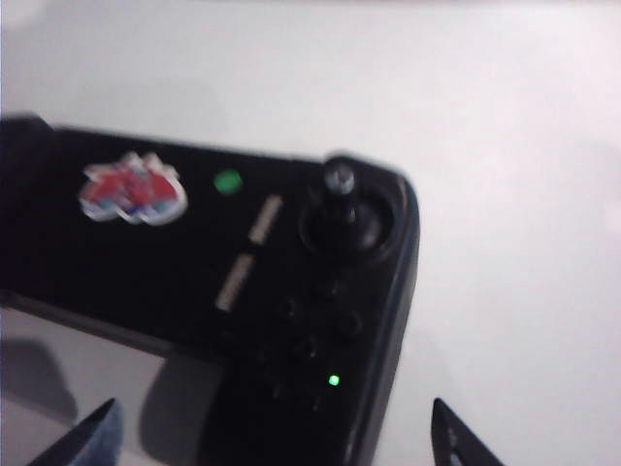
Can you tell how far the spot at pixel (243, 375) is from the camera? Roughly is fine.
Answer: About 11 cm
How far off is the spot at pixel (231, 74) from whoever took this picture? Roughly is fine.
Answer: About 25 cm
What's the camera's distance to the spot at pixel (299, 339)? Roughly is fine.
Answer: About 11 cm
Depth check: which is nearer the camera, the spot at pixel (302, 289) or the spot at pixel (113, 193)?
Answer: The spot at pixel (302, 289)
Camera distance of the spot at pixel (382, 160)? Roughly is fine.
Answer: About 19 cm
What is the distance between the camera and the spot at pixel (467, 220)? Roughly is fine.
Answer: About 17 cm
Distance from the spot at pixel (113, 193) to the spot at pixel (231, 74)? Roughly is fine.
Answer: About 11 cm
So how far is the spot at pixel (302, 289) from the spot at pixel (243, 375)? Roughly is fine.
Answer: About 3 cm
